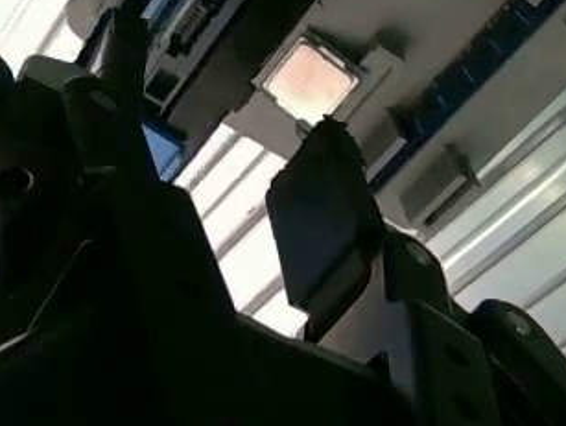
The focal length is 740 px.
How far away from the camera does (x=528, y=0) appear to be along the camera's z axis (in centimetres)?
30.3

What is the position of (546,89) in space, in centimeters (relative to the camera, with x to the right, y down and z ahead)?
(12.0, -5.8, 35.3)

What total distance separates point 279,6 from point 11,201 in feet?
0.283

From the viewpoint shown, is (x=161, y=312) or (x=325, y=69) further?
(x=325, y=69)

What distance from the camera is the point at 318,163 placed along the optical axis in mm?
146

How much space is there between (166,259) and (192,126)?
0.102m

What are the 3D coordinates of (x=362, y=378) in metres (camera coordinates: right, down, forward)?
(0.009, 0.020, 0.094)

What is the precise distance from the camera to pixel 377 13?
0.323m

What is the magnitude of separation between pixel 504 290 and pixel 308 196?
1.034 ft

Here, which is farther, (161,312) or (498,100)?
(498,100)

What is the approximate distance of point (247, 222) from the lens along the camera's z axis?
398mm

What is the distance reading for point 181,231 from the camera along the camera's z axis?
0.287 feet

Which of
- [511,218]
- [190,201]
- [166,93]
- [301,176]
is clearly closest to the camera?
[190,201]

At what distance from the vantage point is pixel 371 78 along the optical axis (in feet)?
1.088

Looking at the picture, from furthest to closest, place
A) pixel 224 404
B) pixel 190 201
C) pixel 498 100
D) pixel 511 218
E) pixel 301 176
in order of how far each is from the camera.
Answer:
pixel 511 218
pixel 498 100
pixel 301 176
pixel 190 201
pixel 224 404

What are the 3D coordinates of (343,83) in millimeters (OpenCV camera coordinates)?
(26, -58, 329)

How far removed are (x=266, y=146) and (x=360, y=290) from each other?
24.1cm

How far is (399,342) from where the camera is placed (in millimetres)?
98

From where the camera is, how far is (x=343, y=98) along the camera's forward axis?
33.3cm

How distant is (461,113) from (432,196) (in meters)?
0.041

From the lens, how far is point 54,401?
0.226 ft

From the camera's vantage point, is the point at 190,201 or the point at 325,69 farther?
the point at 325,69

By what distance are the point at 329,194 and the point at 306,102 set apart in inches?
7.93
